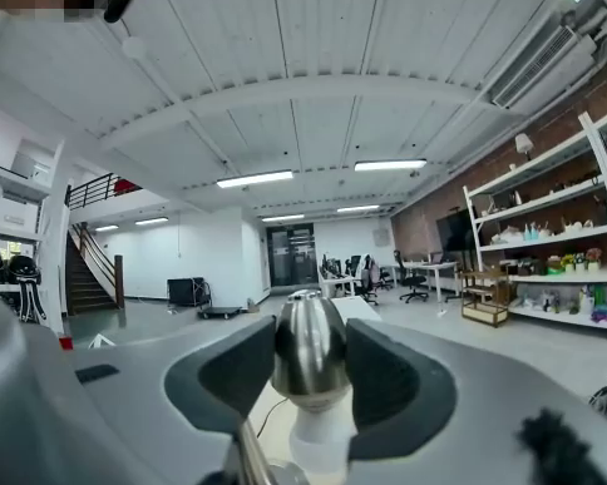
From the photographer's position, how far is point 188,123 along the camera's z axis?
191.3cm

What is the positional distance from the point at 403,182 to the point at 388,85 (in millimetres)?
3519

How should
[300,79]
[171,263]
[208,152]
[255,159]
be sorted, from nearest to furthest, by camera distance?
[300,79] → [208,152] → [255,159] → [171,263]

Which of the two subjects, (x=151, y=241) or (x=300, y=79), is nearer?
(x=300, y=79)

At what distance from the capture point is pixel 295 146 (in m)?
2.744

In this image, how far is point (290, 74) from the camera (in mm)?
1451

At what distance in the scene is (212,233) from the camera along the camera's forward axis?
4772mm

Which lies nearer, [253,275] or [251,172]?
[251,172]

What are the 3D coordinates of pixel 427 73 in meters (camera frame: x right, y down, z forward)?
(1.314, -1.800, 1.323)

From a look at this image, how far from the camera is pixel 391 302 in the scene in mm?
4085

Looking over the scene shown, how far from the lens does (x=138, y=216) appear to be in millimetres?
4487

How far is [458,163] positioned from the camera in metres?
3.026

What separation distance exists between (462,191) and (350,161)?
249.7 cm

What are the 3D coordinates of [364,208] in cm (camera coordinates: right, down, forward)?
(180.8, -99.5, 535.8)

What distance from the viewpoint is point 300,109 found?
1.958 meters

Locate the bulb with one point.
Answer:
[317, 440]

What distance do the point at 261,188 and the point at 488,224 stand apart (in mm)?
4652

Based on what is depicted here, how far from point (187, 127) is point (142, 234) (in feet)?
14.382
